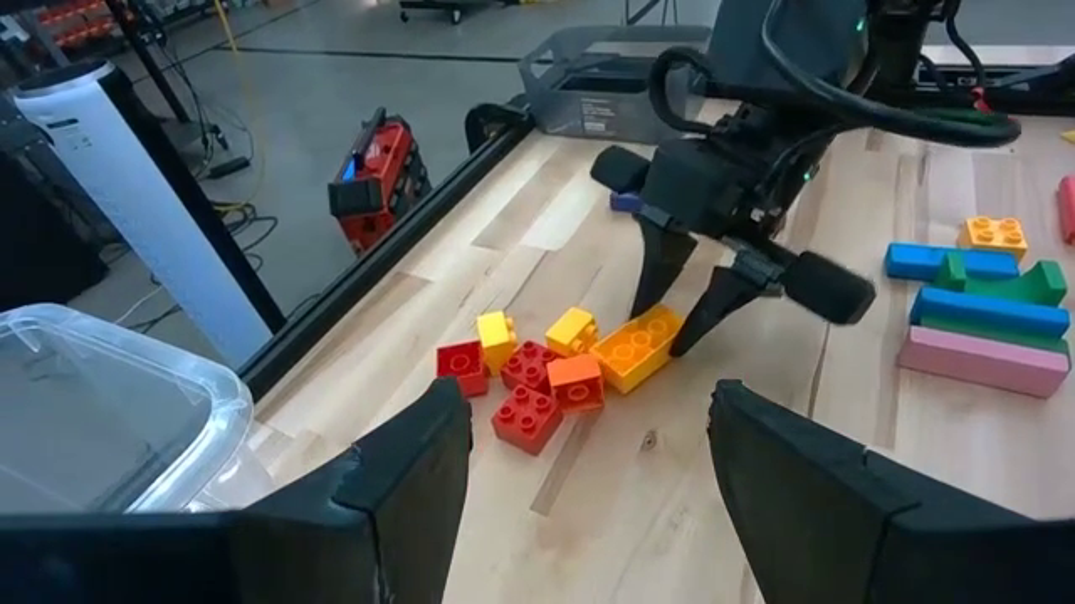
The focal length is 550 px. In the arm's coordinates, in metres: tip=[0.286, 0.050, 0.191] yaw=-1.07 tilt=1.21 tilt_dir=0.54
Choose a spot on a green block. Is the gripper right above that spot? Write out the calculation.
Green block: pixel (949, 326)
Where the gripper would land: below the picture
Gap right in the picture ≈ 0.229 m
Gap up in the picture ≈ 0.180 m
Picture right, in the arm's axes = (cos(yaw), sin(yaw)) = (cos(-1.07), sin(-1.07)) = (0.480, -0.877)
Picture up, in the arm's axes = (-sin(yaw), cos(yaw)) = (0.877, 0.480)
Move = gap right * picture right + gap up * picture up = 0.229 * (0.480, -0.877) + 0.180 * (0.877, 0.480) = (0.268, -0.114) m
New position = tip + move = (0.286, 0.050) + (0.268, -0.114) = (0.554, -0.064) m
Length of the move = sqrt(0.268^2 + (-0.114)^2) = 0.291 m
Lined up (within 0.02 m)? 0.291 >= 0.02, so no
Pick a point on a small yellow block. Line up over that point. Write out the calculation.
Small yellow block: pixel (573, 333)
Where the gripper would land: below the picture
Gap right in the picture ≈ -0.010 m
Gap up in the picture ≈ 0.192 m
Picture right, in the arm's axes = (cos(yaw), sin(yaw)) = (cos(-1.07), sin(-1.07)) = (0.480, -0.877)
Picture up, in the arm's axes = (-sin(yaw), cos(yaw)) = (0.877, 0.480)
Move = gap right * picture right + gap up * picture up = -0.010 * (0.480, -0.877) + 0.192 * (0.877, 0.480) = (0.164, 0.101) m
New position = tip + move = (0.286, 0.050) + (0.164, 0.101) = (0.450, 0.151) m
Length of the move = sqrt(0.164^2 + 0.101^2) = 0.193 m
Already lined up (within 0.02 m)? 0.193 >= 0.02, so no
